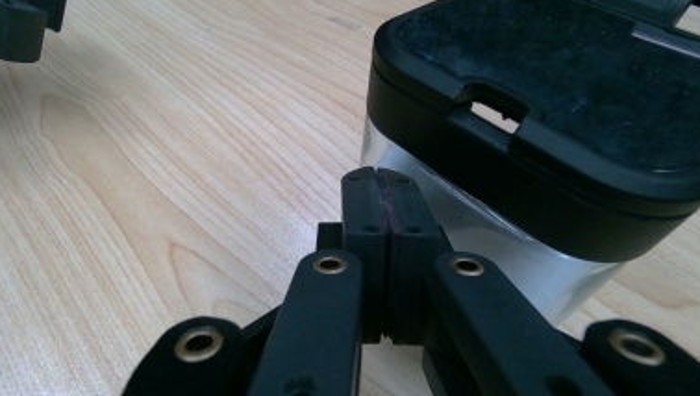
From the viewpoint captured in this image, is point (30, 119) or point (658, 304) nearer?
point (658, 304)

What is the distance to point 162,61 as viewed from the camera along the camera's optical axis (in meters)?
0.234

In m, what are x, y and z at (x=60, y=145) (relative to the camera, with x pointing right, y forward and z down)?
(-0.134, 0.182, -0.024)

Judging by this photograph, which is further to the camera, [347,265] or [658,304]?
[658,304]

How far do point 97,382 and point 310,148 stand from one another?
12.2 cm

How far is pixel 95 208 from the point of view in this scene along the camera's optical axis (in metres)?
0.160

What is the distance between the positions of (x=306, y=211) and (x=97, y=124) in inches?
4.59

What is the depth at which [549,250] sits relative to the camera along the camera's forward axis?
103 millimetres

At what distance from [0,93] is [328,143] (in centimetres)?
17.4

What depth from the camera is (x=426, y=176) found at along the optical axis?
0.309 feet

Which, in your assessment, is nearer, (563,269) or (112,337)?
(563,269)

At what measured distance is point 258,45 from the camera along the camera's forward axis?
256mm

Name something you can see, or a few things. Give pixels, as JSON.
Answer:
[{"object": "jar", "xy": [545, 87]}]

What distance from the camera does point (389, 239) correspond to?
7.9 cm

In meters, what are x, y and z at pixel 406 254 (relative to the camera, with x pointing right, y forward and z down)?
(0.011, 0.076, 0.011)

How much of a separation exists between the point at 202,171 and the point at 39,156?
2.91 inches

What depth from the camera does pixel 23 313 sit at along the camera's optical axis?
12.9cm

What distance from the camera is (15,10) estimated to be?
0.145 metres
